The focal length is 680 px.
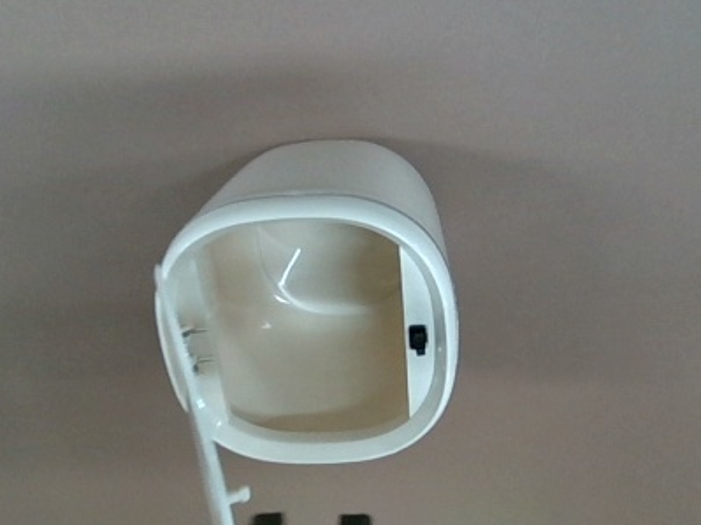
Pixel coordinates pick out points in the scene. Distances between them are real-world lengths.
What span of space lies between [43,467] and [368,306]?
0.964 feet

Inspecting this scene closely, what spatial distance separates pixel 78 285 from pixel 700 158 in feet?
1.287

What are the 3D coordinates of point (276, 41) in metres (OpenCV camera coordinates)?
(-0.040, -0.121, 0.379)

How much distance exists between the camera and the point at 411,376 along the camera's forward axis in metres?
0.305

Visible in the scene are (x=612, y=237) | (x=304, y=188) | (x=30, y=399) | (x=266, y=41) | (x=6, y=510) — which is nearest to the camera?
(x=304, y=188)

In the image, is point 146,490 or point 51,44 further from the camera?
point 146,490

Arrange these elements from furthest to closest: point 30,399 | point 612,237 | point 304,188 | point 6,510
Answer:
1. point 6,510
2. point 30,399
3. point 612,237
4. point 304,188

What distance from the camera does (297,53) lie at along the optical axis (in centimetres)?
38.0

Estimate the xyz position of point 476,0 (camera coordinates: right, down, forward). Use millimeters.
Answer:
(67, -138, 363)

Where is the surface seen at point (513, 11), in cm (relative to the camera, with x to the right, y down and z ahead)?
(8.6, -13.3, 36.4)

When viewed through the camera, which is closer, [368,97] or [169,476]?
[368,97]

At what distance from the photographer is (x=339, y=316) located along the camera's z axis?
43.3cm

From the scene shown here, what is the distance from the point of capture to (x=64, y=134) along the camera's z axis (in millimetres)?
408

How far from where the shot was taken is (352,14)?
370mm

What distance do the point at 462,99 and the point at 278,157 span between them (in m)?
0.109

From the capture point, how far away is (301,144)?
388 millimetres

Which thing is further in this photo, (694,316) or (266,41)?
(694,316)

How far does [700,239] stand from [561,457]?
0.181 metres

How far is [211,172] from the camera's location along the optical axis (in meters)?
0.412

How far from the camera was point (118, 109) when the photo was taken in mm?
400

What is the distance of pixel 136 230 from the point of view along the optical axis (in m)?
0.430

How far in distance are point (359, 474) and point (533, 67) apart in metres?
0.307

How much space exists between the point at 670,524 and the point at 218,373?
1.264 ft
